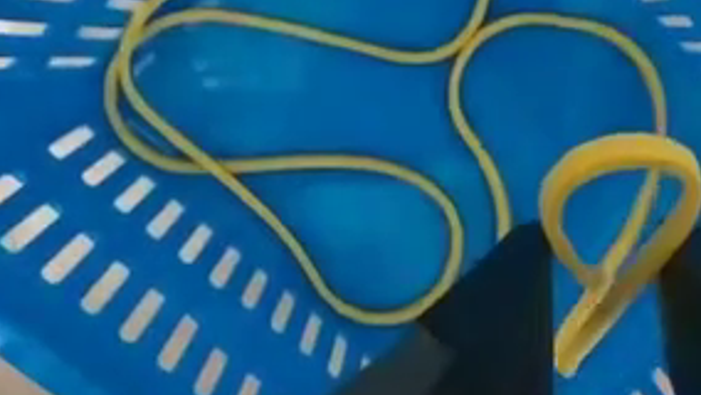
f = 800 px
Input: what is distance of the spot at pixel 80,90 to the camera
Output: The spot at pixel 80,90 sits 15.4 centimetres from the camera.
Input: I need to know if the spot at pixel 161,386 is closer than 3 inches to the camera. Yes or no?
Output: no
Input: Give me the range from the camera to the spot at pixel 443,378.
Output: Relative to the camera, the spot at pixel 443,378 sits at a depth of 6.4 centimetres.
